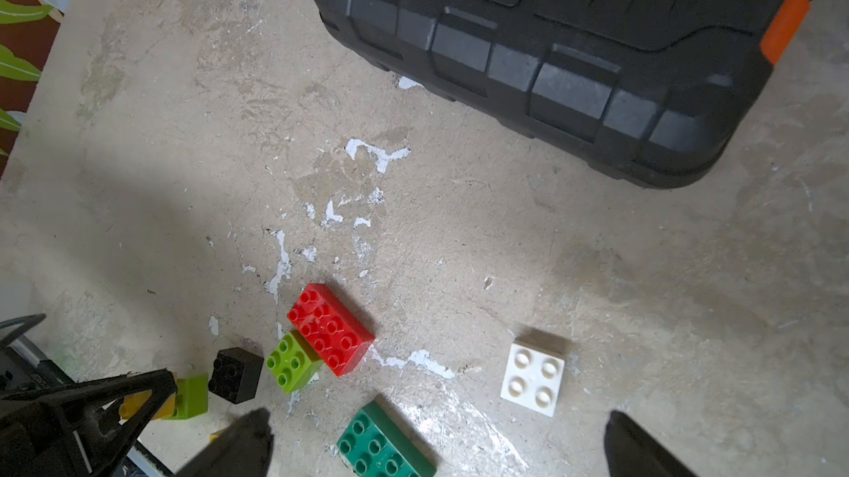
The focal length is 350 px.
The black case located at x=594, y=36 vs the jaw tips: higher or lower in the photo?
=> In the photo, the black case located at x=594, y=36 appears higher than the jaw tips.
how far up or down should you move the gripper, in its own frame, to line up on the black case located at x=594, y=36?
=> It's 9.4 centimetres up in the gripper's frame.
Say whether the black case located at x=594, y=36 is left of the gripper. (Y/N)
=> N
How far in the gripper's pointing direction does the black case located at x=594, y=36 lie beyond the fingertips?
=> Estimated 12.9 centimetres.
